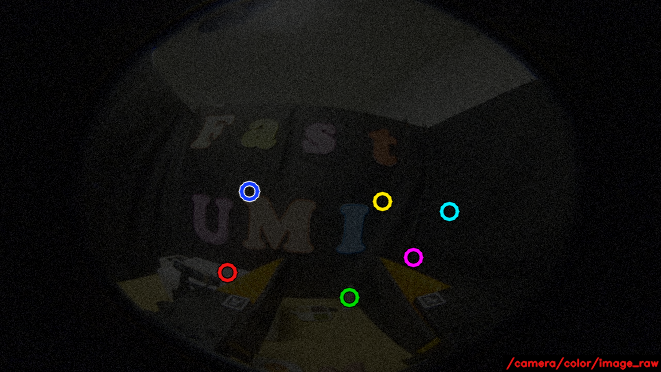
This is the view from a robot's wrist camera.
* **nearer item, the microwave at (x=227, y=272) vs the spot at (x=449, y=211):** The microwave at (x=227, y=272)
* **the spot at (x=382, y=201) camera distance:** 914 mm
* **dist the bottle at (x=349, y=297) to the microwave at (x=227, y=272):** 555 mm
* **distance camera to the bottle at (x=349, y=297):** 615 mm
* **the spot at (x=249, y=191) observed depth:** 782 mm
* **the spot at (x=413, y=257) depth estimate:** 822 mm
